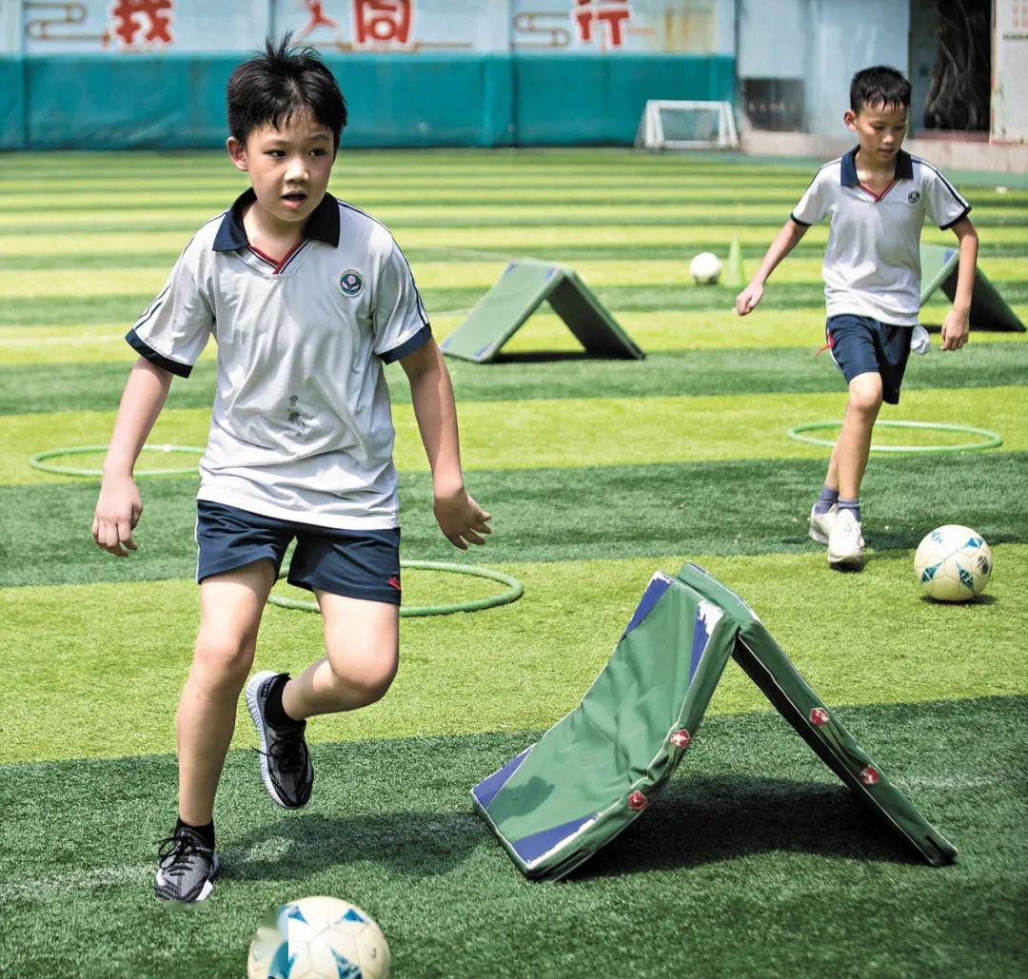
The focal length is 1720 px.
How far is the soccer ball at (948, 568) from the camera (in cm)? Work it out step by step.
Opposite edges: (913, 563), (992, 563)
Physical size ~ 29.2 cm
Size in the image = 992 - 913 = 79 px
Depth = focal length * physical size / size in the image = 1720 * 29.2 / 79 = 635.7 cm
